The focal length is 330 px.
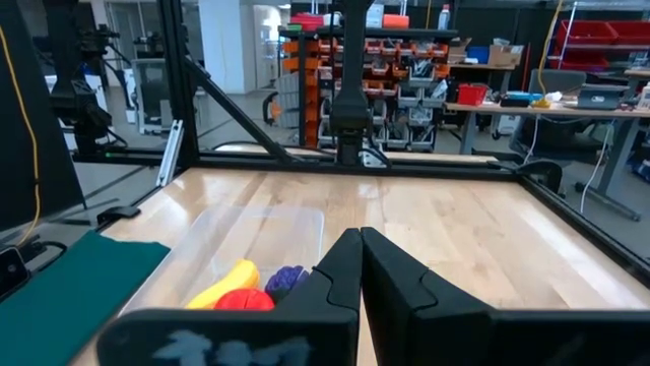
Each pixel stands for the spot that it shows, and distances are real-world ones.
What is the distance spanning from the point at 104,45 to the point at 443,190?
800 mm

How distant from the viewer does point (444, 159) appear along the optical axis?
804 mm

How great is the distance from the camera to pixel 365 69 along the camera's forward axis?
2.188 m

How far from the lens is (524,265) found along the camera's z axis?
1.382 feet

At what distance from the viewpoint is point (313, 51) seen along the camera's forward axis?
2487 millimetres

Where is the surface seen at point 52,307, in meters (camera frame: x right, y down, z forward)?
(-0.272, 0.121, 0.324)

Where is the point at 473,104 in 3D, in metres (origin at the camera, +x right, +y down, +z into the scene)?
(0.995, -0.547, 2.229)

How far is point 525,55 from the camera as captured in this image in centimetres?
349.9

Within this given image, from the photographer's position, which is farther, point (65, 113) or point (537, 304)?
point (65, 113)

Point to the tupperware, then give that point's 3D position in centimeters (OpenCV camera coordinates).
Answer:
(255,239), at (-10.1, 7.7, 46.6)

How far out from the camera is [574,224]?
20.29 inches

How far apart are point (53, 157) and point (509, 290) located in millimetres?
2655

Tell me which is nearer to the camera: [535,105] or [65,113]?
[65,113]

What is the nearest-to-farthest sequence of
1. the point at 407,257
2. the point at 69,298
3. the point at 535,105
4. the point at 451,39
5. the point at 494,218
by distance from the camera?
the point at 407,257 < the point at 69,298 < the point at 494,218 < the point at 451,39 < the point at 535,105

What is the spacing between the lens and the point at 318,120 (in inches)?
106.19

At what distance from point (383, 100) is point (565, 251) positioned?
1.908m

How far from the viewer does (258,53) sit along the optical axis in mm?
4906

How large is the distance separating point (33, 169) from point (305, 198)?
7.435 feet
